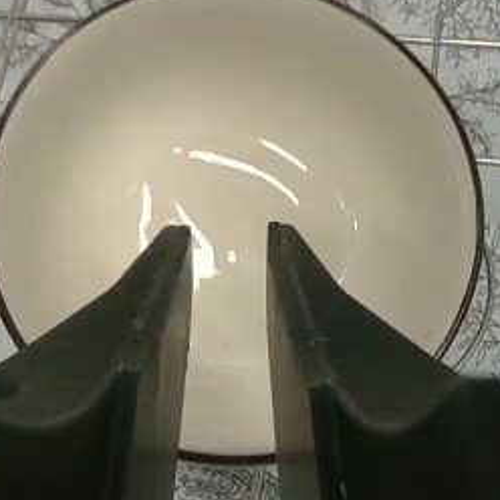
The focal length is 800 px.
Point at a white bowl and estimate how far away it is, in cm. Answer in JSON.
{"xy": [222, 107], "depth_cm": 20.8}
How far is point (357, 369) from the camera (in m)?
0.081
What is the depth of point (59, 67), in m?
0.191
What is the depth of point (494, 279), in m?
0.268
